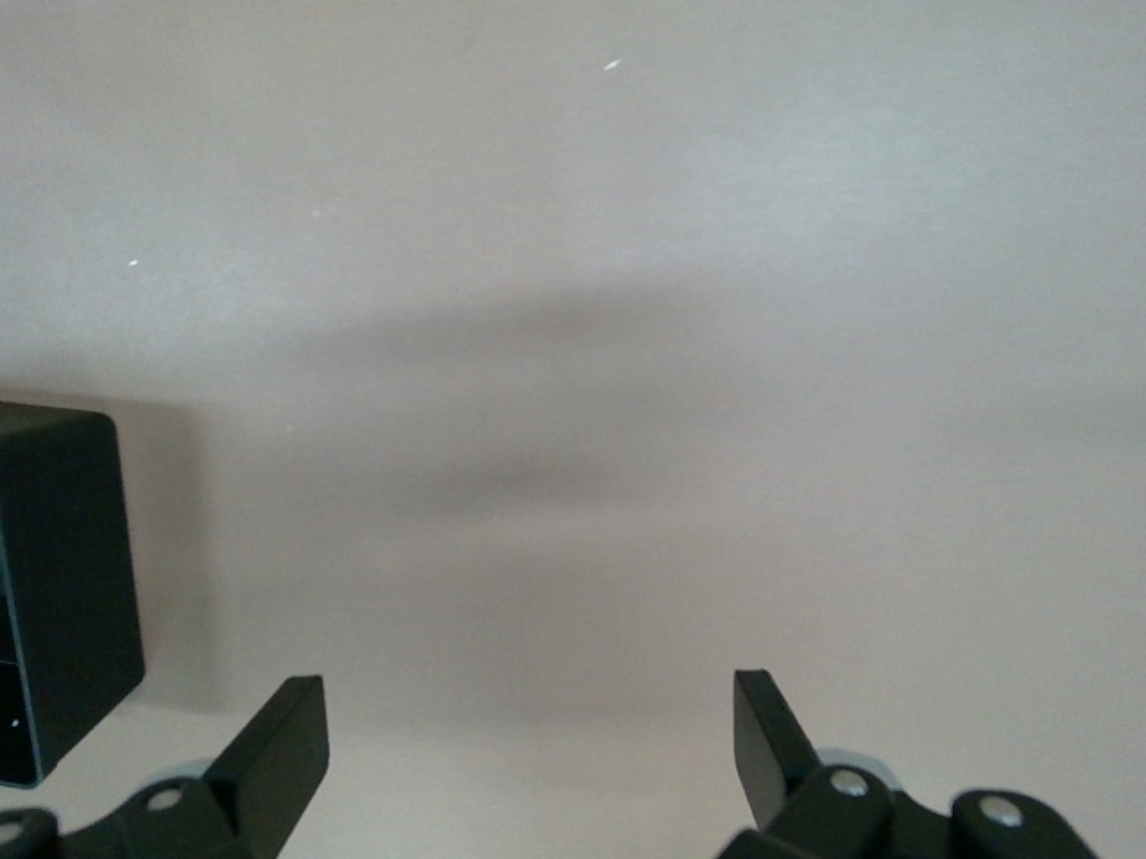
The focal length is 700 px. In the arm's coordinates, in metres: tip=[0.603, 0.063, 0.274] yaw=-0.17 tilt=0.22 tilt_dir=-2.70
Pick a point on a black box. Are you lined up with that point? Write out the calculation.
Black box: pixel (68, 618)
Going straight down, the gripper lands at: (638, 419)
Error right in the image: about -0.371 m
Error up in the image: about -0.131 m
Image right, in the arm's axes = (cos(yaw), sin(yaw)) = (cos(-0.17), sin(-0.17)) = (0.986, -0.169)
Image up, in the arm's axes = (-sin(yaw), cos(yaw)) = (0.169, 0.986)
Move = error right * image right + error up * image up = -0.371 * (0.986, -0.169) + (-0.131) * (0.169, 0.986) = (-0.388, -0.066) m
Goal = tip + move = (0.603, 0.063) + (-0.388, -0.066) = (0.215, -0.003) m
Length of the move = sqrt((-0.388)^2 + (-0.066)^2) = 0.394 m
Lined up (within 0.02 m)? 0.394 >= 0.02, so no
